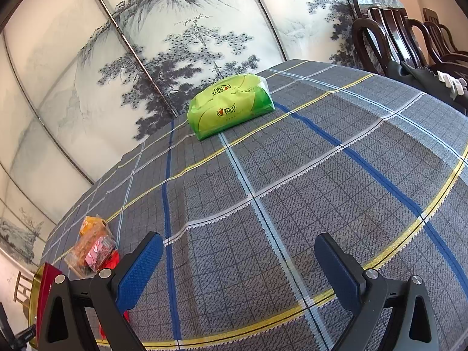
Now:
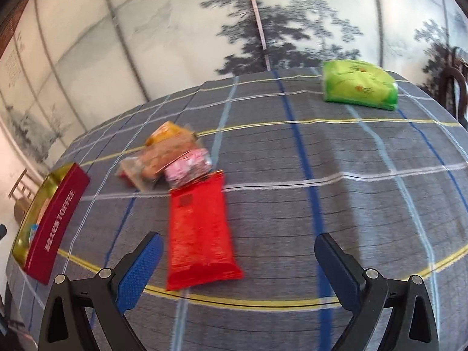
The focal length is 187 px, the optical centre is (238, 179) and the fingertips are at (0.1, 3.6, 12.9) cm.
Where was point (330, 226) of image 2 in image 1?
[178, 279]
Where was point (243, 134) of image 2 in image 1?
[134, 209]
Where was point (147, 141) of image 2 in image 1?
[79, 235]
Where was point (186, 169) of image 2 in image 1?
[95, 256]
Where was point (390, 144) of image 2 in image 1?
[254, 160]
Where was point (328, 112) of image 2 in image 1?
[199, 153]
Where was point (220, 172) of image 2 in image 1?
[117, 250]
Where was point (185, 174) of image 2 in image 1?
[96, 259]
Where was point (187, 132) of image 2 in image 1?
[99, 221]
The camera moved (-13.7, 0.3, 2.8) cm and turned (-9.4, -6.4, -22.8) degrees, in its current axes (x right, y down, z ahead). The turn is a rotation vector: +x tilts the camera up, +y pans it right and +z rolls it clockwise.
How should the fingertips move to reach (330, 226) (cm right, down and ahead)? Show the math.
Match in image 1: (178, 279)
Lens distortion: too large to triangulate
Depth by eye ≈ 13.5 cm
Right of the camera ≈ 7.5 cm
Down from the camera ≈ 3.7 cm
Offset = (right, down, depth) - fingertips = (7.5, 3.7, 13.5) - (0.1, 3.6, 12.9) = (7.4, 0.1, 0.6) cm
Between the fingers? no
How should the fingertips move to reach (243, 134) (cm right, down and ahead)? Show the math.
Match in image 1: (134, 209)
Lens distortion: too large to triangulate
Depth by eye ≈ 24.9 cm
Right of the camera ≈ 0.8 cm
Down from the camera ≈ -6.1 cm
Offset = (right, down, depth) - fingertips = (0.8, -6.1, 24.9) - (0.1, 3.6, 12.9) = (0.7, -9.7, 12.0) cm
Between the fingers? no
